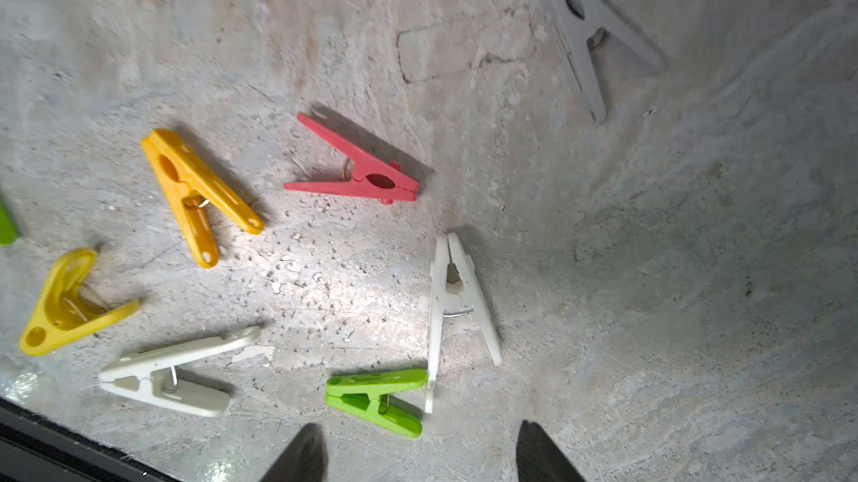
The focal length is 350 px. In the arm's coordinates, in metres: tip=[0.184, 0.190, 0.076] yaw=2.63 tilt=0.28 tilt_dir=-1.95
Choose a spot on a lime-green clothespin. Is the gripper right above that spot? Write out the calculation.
Lime-green clothespin: at (357, 394)
Spot straight below the gripper: (420, 324)
Error right in the picture ~ -0.030 m
Error up in the picture ~ -0.034 m
Picture right, in the arm's axes = (cos(yaw), sin(yaw)) = (cos(2.63), sin(2.63)) = (-0.872, 0.490)
Picture up, in the arm's axes = (-sin(yaw), cos(yaw)) = (-0.490, -0.872)
Move = error right * picture right + error up * picture up = -0.030 * (-0.872, 0.490) + (-0.034) * (-0.490, -0.872) = (0.043, 0.015) m
Target = tip + move = (0.184, 0.190) + (0.043, 0.015) = (0.227, 0.205) m
Length of the move = sqrt(0.043**2 + 0.015**2) = 0.046 m
Lined up (within 0.02 m)? 0.046 >= 0.02, so no
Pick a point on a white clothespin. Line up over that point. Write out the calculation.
White clothespin: at (455, 300)
Spot straight below the gripper: (420, 324)
Error right in the picture ~ 0.016 m
Error up in the picture ~ 0.012 m
Picture right, in the arm's axes = (cos(yaw), sin(yaw)) = (cos(2.63), sin(2.63)) = (-0.872, 0.490)
Picture up, in the arm's axes = (-sin(yaw), cos(yaw)) = (-0.490, -0.872)
Move = error right * picture right + error up * picture up = 0.016 * (-0.872, 0.490) + 0.012 * (-0.490, -0.872) = (-0.020, -0.003) m
Target = tip + move = (0.184, 0.190) + (-0.020, -0.003) = (0.164, 0.187) m
Length of the move = sqrt((-0.020)**2 + (-0.003)**2) = 0.02022 m
Lined up to begin with (within 0.02 m)? 0.02022 >= 0.02, so no
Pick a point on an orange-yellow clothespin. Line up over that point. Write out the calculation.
Orange-yellow clothespin: at (192, 186)
Spot straight below the gripper: (420, 324)
Error right in the picture ~ -0.095 m
Error up in the picture ~ 0.060 m
Picture right, in the arm's axes = (cos(yaw), sin(yaw)) = (cos(2.63), sin(2.63)) = (-0.872, 0.490)
Picture up, in the arm's axes = (-sin(yaw), cos(yaw)) = (-0.490, -0.872)
Move = error right * picture right + error up * picture up = -0.095 * (-0.872, 0.490) + 0.060 * (-0.490, -0.872) = (0.053, -0.099) m
Target = tip + move = (0.184, 0.190) + (0.053, -0.099) = (0.237, 0.091) m
Length of the move = sqrt(0.053**2 + (-0.099)**2) = 0.112 m
Lined up to begin with (within 0.02 m)? 0.112 >= 0.02, so no
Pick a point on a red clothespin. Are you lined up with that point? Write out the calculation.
Red clothespin: at (378, 179)
Spot straight below the gripper: (420, 324)
Error right in the picture ~ -0.017 m
Error up in the picture ~ 0.064 m
Picture right, in the arm's axes = (cos(yaw), sin(yaw)) = (cos(2.63), sin(2.63)) = (-0.872, 0.490)
Picture up, in the arm's axes = (-sin(yaw), cos(yaw)) = (-0.490, -0.872)
Move = error right * picture right + error up * picture up = -0.017 * (-0.872, 0.490) + 0.064 * (-0.490, -0.872) = (-0.017, -0.064) m
Target = tip + move = (0.184, 0.190) + (-0.017, -0.064) = (0.167, 0.126) m
Length of the move = sqrt((-0.017)**2 + (-0.064)**2) = 0.066 m
Lined up (within 0.02 m)? 0.066 >= 0.02, so no
